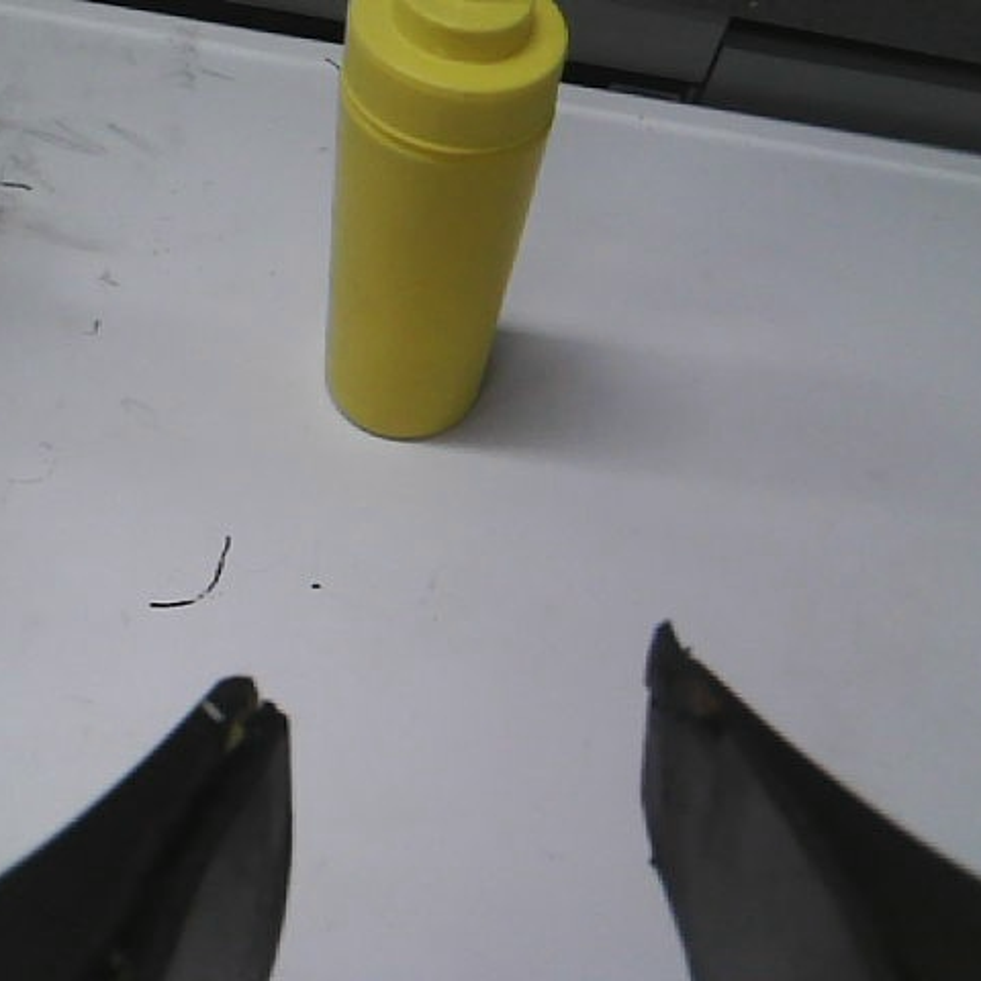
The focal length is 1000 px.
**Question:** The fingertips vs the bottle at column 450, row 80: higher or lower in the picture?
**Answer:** lower

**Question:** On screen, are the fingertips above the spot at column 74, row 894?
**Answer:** yes

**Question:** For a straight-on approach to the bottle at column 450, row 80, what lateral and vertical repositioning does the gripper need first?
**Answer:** left 2 millimeters, up 73 millimeters

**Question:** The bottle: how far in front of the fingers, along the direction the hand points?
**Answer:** 179 millimeters

